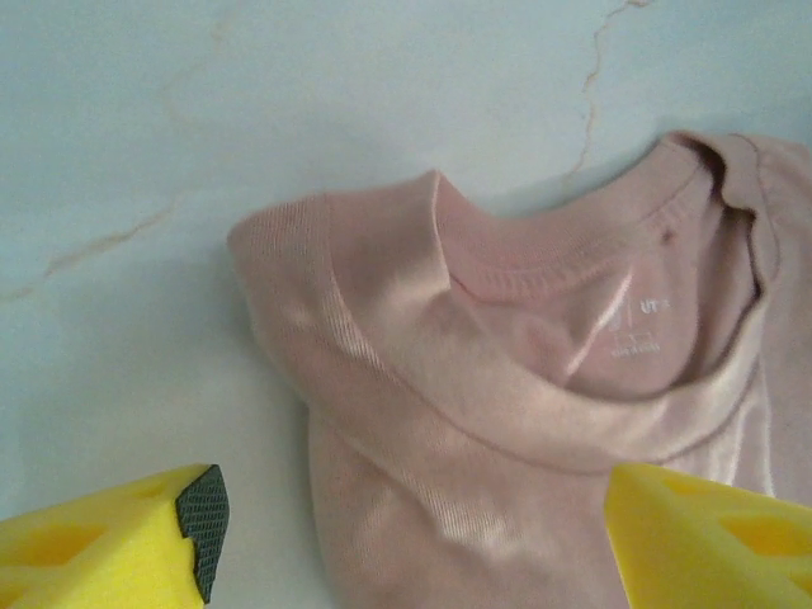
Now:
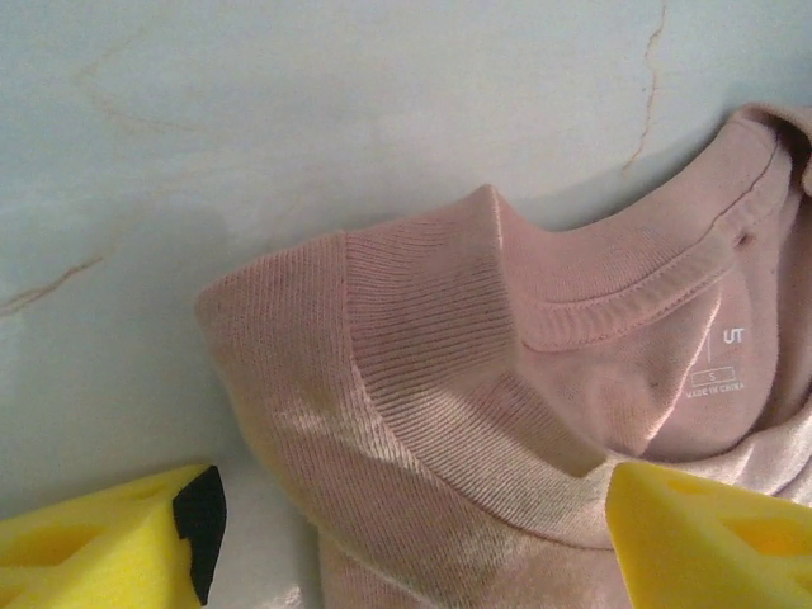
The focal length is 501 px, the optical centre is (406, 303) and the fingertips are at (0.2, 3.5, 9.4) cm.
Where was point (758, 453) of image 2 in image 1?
[675, 404]
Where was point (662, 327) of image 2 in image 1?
[583, 292]
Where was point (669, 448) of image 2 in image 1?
[591, 389]
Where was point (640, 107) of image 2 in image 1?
[580, 131]
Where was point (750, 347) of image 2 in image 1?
[667, 319]
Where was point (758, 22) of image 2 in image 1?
[682, 68]
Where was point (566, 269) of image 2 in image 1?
[506, 244]
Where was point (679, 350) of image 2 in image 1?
[599, 308]
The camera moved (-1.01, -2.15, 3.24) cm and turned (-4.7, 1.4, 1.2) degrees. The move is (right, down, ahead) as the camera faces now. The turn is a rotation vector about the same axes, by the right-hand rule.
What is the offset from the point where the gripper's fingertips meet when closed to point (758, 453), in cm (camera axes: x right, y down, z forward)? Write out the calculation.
In image 1: (675, 404)
Lens distortion: small
With the camera's turn undone = (675, 404) rotated by (4.7, -1.4, -1.2) degrees = (658, 355)
Shift in x = 658 - 758 = -100 px
Pixels from centre = 658 - 406 = 252 px
Depth = (focal length * move right - pixels from centre * move ahead) / shift = (501 * (-1.01) - 252 * 3.24) / (-100) = (-506.01 - 816.48) / (-100) = -1322.49 / (-100) = 13.2 cm
Right of the camera = (x - centre x) * depth / focal length = (758 - 406) * 13.2 / 501 = 9.3 cm
Down from the camera = (y - centre y) * depth / focal length = (453 - 303) * 13.2 / 501 = 4.0 cm
Offset = (right, down, depth) - fingertips = (9.3, 4.0, 13.2) - (0.2, 3.5, 9.4) = (9.1, 0.5, 3.8) cm
Between the fingers? no
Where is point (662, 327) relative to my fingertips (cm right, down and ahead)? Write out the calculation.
In image 1: (583, 292)
Lens distortion: small
With the camera's turn undone = (583, 292) rotated by (4.7, -1.4, -1.2) degrees = (570, 247)
Shift in x = 570 - 662 = -92 px
Pixels from centre = 570 - 406 = 164 px
Depth = (focal length * move right - pixels from centre * move ahead) / shift = (501 * (-1.01) - 164 * 3.24) / (-92) = (-506.01 - 531.36) / (-92) = -1037.37 / (-92) = 11.3 cm
Right of the camera = (x - centre x) * depth / focal length = (662 - 406) * 11.3 / 501 = 5.8 cm
Down from the camera = (y - centre y) * depth / focal length = (327 - 303) * 11.3 / 501 = 0.5 cm
Offset = (right, down, depth) - fingertips = (5.8, 0.5, 11.3) - (0.2, 3.5, 9.4) = (5.6, -3.0, 1.9) cm
Between the fingers? no
